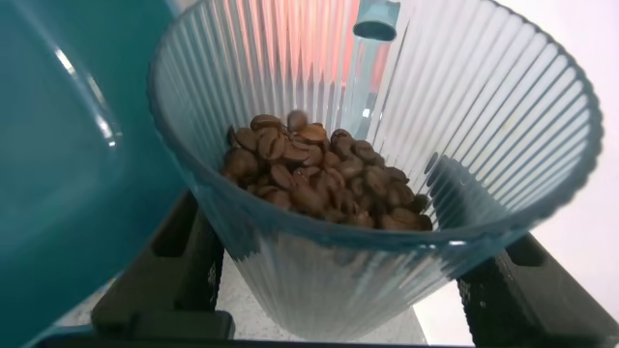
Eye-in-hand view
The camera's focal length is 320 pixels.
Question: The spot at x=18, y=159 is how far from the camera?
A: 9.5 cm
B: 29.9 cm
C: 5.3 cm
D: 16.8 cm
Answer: D

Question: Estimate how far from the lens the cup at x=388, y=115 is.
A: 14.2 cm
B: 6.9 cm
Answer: A

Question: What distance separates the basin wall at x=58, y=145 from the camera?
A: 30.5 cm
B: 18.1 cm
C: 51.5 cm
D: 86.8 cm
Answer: B

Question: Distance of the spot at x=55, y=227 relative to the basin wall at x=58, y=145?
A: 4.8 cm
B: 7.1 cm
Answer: A

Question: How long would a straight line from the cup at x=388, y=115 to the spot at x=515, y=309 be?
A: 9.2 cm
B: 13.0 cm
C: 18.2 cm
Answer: A

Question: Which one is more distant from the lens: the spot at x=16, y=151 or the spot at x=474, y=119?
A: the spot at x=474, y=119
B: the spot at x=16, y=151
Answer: B

